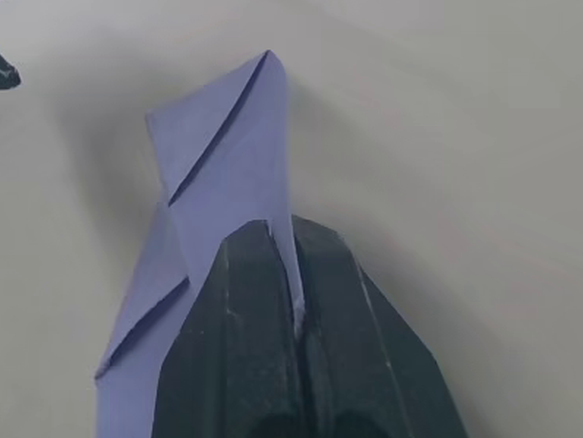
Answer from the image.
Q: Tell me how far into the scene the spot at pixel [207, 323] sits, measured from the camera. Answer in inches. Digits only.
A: 2.7
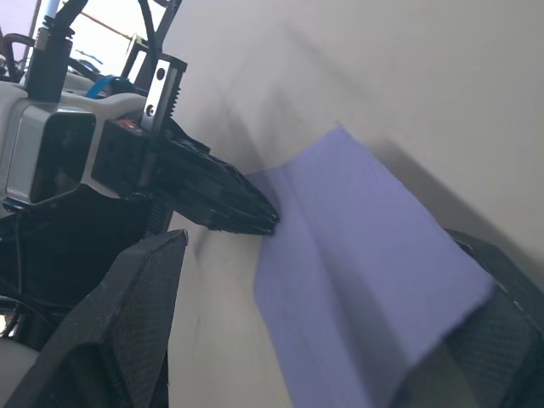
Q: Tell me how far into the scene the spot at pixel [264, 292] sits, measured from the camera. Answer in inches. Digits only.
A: 6.4
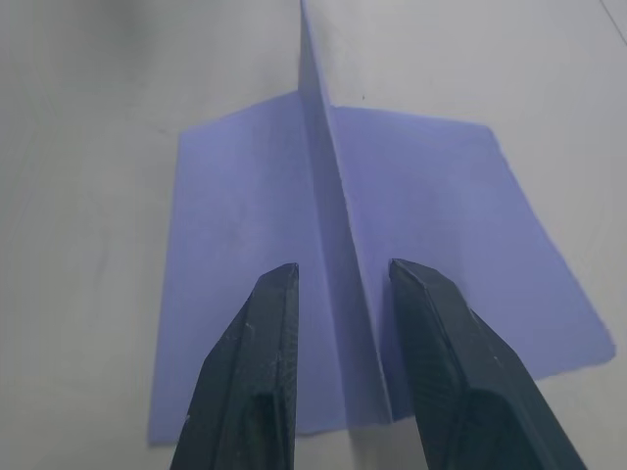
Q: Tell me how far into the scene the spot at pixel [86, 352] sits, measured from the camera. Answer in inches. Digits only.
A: 3.4
